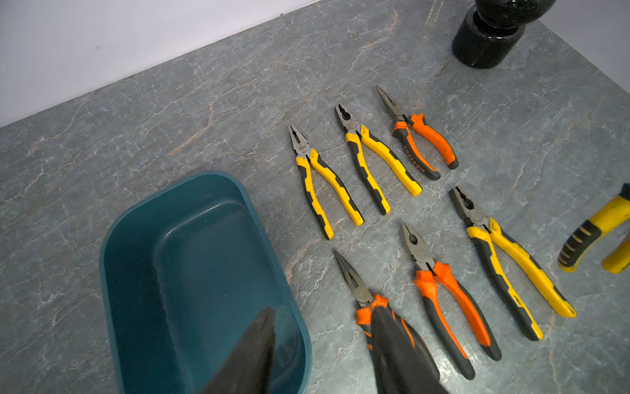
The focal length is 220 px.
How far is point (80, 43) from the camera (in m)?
0.36
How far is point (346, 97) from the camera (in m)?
0.37
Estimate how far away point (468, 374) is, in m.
0.23
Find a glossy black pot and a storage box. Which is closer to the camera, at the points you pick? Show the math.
Glossy black pot: at (488, 41), depth ≈ 34.5 cm
Storage box: at (130, 273), depth ≈ 25.1 cm
Depths: 25.1 < 34.5
Answer: storage box
